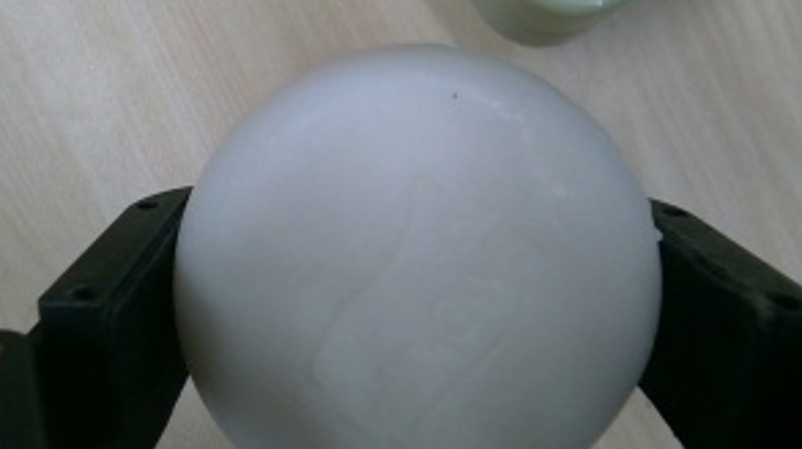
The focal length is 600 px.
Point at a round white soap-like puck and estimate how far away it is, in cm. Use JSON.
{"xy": [420, 264], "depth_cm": 6.8}
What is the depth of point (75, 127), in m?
0.179
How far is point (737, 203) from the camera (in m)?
0.173
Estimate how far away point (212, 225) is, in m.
0.074
